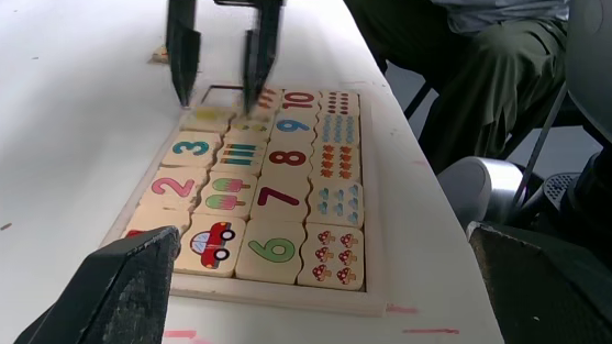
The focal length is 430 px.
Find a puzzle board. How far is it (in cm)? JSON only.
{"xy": [268, 195], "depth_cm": 22.6}
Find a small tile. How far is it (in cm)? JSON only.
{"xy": [334, 200], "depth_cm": 22.6}
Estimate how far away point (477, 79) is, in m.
0.839
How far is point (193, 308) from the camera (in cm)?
17.6
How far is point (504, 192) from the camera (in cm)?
40.1
